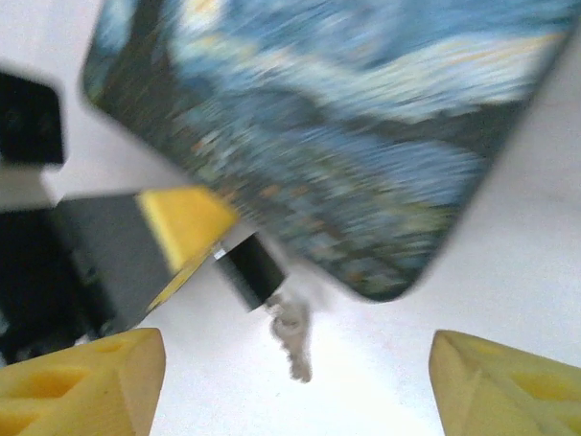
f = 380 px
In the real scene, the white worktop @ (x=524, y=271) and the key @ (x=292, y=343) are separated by 113 millimetres, point to point.
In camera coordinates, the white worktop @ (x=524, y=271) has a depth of 152 millimetres.
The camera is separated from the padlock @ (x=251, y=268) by 168 millimetres.
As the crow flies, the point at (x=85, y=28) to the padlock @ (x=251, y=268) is 257 millimetres.
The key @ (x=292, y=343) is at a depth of 196 millimetres.
